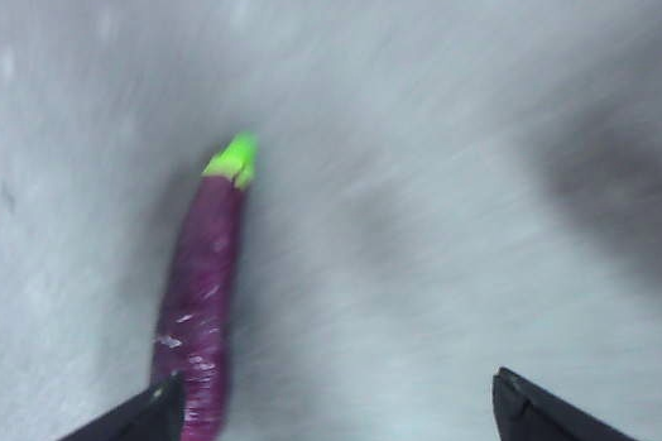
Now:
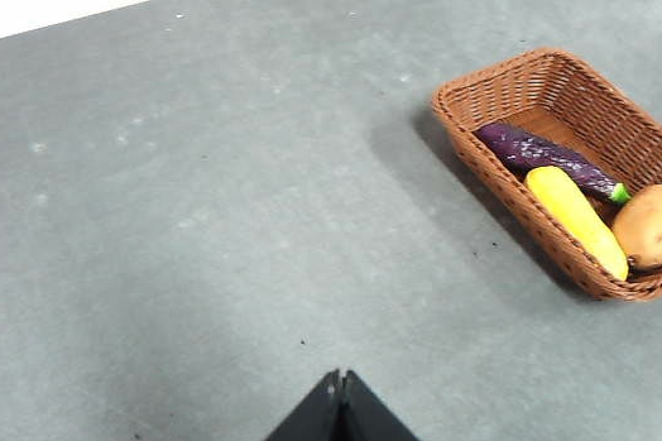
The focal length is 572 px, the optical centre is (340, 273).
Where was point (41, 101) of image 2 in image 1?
out of view
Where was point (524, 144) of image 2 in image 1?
out of view
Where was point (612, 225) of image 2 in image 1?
out of view
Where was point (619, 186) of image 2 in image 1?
out of view
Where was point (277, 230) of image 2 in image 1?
[514, 205]
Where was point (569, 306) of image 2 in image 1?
out of view
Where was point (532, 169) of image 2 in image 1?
out of view
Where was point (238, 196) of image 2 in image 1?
[446, 133]
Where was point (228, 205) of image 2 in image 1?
[430, 151]
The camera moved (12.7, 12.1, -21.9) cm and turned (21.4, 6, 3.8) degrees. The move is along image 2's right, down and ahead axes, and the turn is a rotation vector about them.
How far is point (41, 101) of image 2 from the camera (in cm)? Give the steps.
Match in image 1: out of view, so can't triangulate
Estimated depth ≈ 62.2 cm
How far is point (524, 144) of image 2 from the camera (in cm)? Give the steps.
Match in image 1: out of view, so can't triangulate
Estimated depth ≈ 57.7 cm
